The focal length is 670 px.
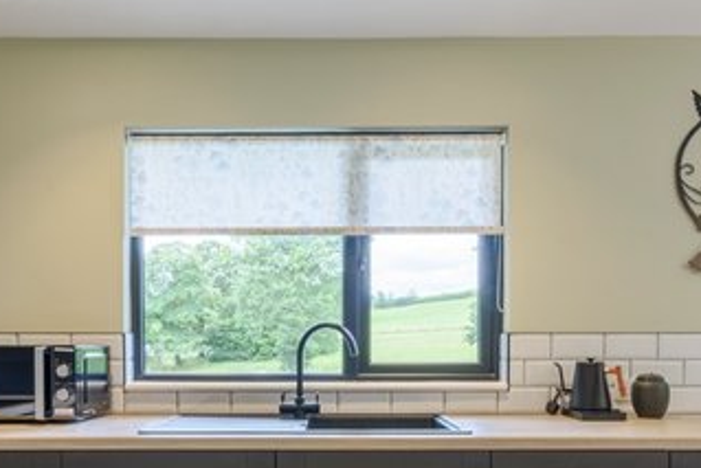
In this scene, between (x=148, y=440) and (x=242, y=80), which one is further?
(x=242, y=80)

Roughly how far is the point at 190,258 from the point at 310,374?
26.3 inches

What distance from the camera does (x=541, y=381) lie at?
256 centimetres

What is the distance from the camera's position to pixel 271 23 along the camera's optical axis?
2.59 m

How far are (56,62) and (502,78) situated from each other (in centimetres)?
169

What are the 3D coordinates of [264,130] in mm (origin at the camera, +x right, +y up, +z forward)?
(-343, 372, 2671)

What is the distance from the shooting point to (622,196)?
2704 mm

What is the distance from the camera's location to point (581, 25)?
8.82 feet

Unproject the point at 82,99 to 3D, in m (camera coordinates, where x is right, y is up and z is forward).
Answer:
(-1.03, 0.49, 2.62)

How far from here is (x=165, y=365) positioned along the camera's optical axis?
2585mm

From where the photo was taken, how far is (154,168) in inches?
104

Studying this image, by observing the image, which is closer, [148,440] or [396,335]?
[148,440]

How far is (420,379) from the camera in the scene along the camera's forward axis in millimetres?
2610

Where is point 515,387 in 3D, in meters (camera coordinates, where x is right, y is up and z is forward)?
(0.61, -0.60, 2.54)

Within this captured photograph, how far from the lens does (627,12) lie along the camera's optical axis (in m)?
2.61

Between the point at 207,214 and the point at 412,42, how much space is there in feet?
3.31

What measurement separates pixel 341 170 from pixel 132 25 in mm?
918

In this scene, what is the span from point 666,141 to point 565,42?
0.53 metres

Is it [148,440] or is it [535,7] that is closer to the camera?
[148,440]

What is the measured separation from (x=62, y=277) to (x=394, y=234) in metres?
1.28

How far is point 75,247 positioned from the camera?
2.53 meters
